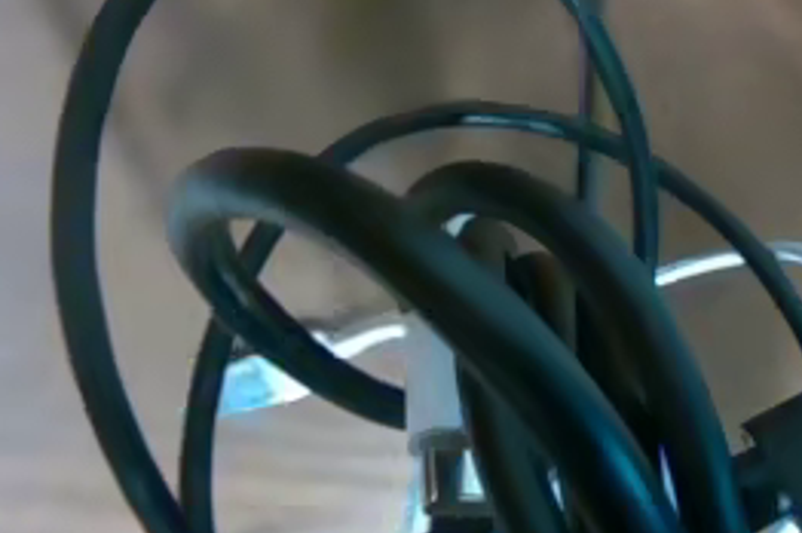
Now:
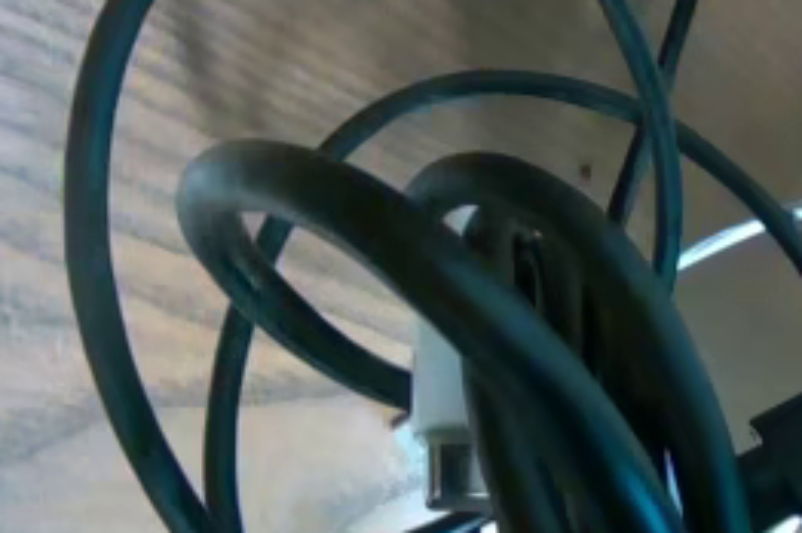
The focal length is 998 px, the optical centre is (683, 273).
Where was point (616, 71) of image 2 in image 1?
hidden
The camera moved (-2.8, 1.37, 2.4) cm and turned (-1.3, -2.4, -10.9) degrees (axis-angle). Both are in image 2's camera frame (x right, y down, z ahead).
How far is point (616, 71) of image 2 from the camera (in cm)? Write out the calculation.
In image 1: hidden, so can't triangulate
Depth by eye ≈ 24.5 cm
